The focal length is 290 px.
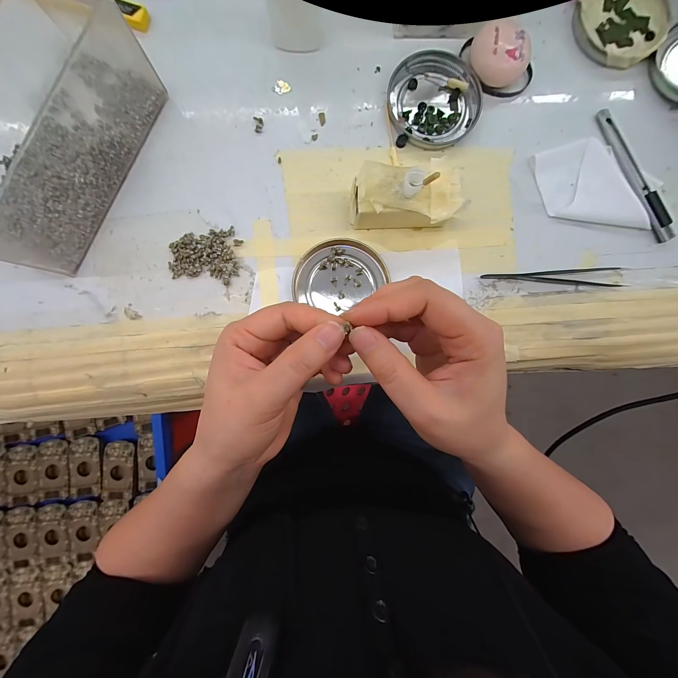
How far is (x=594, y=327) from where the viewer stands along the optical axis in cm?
24.9

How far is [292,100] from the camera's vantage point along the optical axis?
9.87 inches

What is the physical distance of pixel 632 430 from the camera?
1.17 m

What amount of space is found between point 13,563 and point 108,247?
0.63m

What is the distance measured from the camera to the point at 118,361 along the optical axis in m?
0.23

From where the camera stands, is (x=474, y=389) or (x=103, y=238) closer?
(x=474, y=389)

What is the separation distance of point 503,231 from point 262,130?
22.6 centimetres

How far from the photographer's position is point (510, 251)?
25.3 cm

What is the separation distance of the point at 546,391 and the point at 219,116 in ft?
4.91

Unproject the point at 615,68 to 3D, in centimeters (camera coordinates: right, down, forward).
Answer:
(24.6, -24.1, 25.8)

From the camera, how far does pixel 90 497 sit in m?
0.50

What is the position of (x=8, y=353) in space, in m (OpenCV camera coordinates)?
(-0.261, 0.011, 0.229)

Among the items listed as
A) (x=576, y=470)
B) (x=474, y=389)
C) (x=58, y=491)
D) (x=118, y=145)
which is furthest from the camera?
(x=576, y=470)

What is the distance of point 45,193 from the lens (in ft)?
0.71

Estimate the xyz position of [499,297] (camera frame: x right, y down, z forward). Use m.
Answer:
(0.140, -0.036, 0.252)

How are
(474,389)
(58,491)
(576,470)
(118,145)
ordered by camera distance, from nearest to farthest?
(474,389)
(118,145)
(58,491)
(576,470)

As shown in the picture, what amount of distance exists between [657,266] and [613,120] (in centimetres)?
13.4

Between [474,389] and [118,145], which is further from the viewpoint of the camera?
[118,145]

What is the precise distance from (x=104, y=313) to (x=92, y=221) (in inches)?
2.89

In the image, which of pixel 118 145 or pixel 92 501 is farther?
pixel 92 501

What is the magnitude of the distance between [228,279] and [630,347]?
1.142 feet

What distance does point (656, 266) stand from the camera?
0.844 feet

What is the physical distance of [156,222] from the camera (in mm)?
241
